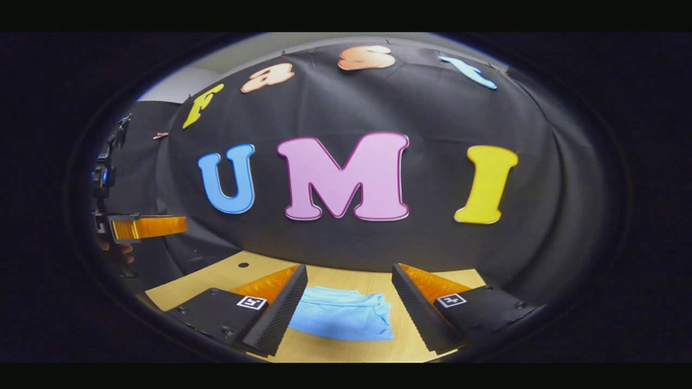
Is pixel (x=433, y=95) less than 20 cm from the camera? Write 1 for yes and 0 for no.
0
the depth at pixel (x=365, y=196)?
49.8 cm.
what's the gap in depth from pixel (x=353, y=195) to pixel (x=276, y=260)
Estimated 19.5 cm.
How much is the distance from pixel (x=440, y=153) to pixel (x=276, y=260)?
Roughly 79.3 cm in a straight line.
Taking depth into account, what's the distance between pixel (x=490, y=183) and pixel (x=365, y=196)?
Roughly 40.7 cm.
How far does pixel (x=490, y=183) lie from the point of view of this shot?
Depth: 40.0 cm.
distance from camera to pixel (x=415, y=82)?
Looks like 36.9 cm.
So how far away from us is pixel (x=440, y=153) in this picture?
41.9 cm, roughly.
